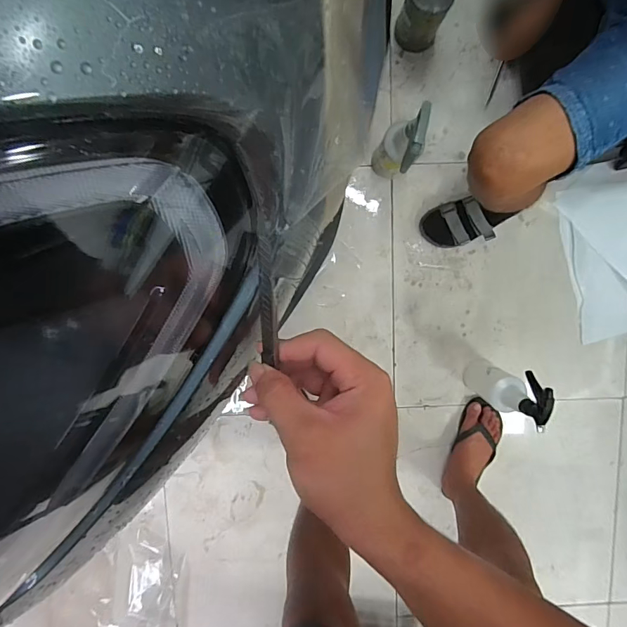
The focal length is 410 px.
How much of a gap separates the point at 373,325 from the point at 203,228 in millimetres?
848

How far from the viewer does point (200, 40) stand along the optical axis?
13.9 centimetres

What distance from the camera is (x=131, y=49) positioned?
0.126 m

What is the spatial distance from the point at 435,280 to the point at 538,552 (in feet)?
2.559

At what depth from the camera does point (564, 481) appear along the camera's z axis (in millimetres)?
1085

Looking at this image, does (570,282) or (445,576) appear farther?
(570,282)

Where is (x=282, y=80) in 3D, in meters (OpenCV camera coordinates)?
(-0.013, -0.099, 0.174)

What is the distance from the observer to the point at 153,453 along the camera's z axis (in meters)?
0.263

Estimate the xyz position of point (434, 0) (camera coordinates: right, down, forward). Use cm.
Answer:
(22.7, -58.7, 76.2)

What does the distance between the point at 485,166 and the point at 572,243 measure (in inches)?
23.61

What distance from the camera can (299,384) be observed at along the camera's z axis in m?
0.298

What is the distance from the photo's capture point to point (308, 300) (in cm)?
100.0

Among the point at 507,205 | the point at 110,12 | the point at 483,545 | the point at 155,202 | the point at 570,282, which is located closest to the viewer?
the point at 110,12

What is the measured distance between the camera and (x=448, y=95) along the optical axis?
3.077 feet

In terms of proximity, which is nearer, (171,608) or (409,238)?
(409,238)

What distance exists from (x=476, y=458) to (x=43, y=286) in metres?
0.983

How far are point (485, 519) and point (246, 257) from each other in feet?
2.681

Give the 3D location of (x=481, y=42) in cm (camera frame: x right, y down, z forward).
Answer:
(38.6, -62.1, 93.1)

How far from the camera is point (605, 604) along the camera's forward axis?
1.116m

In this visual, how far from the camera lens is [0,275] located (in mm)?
293

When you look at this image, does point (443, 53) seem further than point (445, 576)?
Yes

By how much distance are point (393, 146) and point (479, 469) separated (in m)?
0.787

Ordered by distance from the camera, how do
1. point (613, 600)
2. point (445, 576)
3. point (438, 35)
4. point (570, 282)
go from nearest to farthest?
1. point (445, 576)
2. point (438, 35)
3. point (570, 282)
4. point (613, 600)
